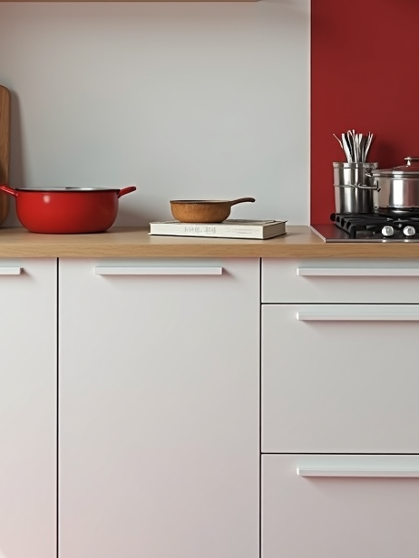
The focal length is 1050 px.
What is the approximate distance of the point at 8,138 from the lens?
9.72 ft

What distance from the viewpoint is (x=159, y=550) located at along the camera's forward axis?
248cm

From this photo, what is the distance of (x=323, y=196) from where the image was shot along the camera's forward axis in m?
3.02

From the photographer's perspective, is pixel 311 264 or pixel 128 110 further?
pixel 128 110

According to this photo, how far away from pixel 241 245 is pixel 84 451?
61 cm

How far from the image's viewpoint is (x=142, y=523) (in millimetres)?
2476

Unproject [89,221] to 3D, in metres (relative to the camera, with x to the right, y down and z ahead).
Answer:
(-0.30, -0.15, 2.66)

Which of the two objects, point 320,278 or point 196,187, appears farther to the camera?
point 196,187

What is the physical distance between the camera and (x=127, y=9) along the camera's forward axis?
2.96 metres

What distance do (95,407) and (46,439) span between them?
14 centimetres

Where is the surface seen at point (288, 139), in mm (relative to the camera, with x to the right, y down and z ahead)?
(226, -400, 3006)

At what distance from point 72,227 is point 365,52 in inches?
39.2

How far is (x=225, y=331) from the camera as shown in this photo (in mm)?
2448

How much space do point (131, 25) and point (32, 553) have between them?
4.80ft

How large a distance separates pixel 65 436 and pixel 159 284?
42 centimetres

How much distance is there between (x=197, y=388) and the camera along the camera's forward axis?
2457 mm

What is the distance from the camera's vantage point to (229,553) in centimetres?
249

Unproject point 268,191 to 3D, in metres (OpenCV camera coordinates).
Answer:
(0.17, -0.25, 3.01)

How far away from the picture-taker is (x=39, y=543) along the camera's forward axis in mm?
2485

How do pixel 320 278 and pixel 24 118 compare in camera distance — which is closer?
pixel 320 278

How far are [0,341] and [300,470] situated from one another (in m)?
0.76
